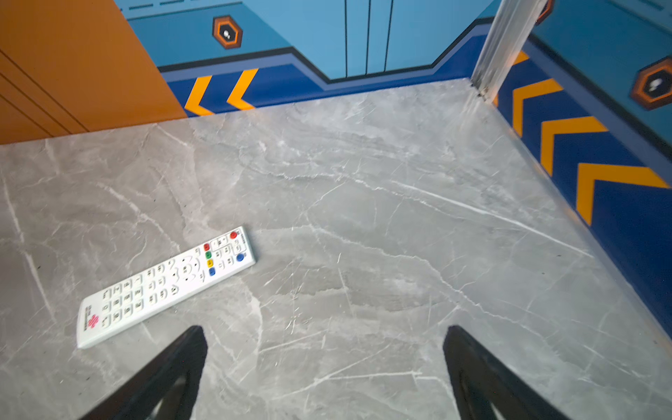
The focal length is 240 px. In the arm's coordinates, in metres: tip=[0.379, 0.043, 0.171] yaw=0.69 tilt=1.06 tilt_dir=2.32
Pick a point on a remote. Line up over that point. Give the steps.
Remote: pixel (134, 299)
Where the gripper would land: (341, 357)
Gap right in the image ≈ -0.223 m
Gap up in the image ≈ 0.052 m
Image right, in the arm's axes = (cos(yaw), sin(yaw)) = (cos(0.69), sin(0.69)) = (0.771, 0.637)
Image up, in the arm's axes = (-sin(yaw), cos(yaw)) = (-0.637, 0.771)
Move = gap right × image right + gap up × image up = -0.223 × (0.771, 0.637) + 0.052 × (-0.637, 0.771) = (-0.205, -0.102) m
Target = tip + move = (0.379, 0.043) + (-0.205, -0.102) = (0.174, -0.059) m
Distance to move = √((-0.205)² + (-0.102)²) = 0.229 m
Lined up before moving (within 0.02 m)? 0.229 ≥ 0.02, so no
